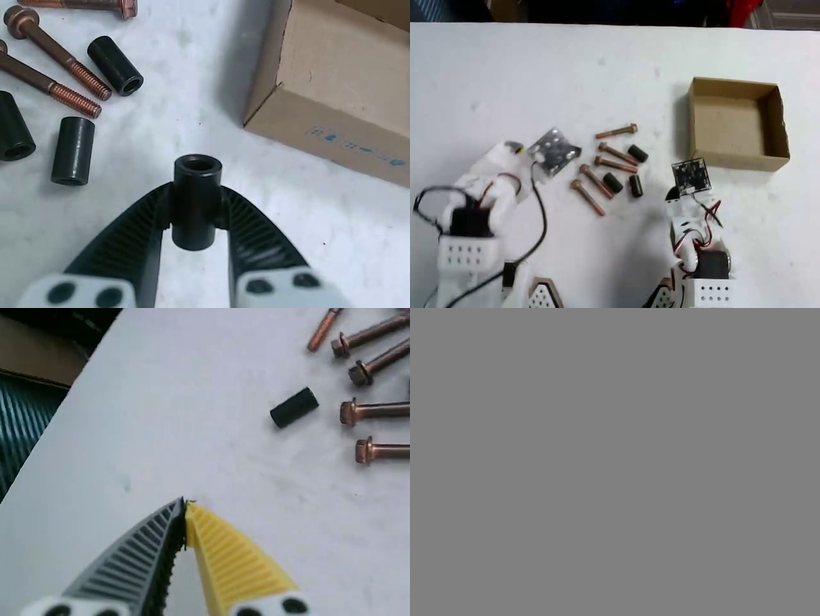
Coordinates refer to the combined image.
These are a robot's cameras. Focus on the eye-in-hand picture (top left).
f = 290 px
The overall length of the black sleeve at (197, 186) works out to 40 mm.
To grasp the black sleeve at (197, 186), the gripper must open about 23 mm.
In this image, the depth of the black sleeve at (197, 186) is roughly 112 mm.
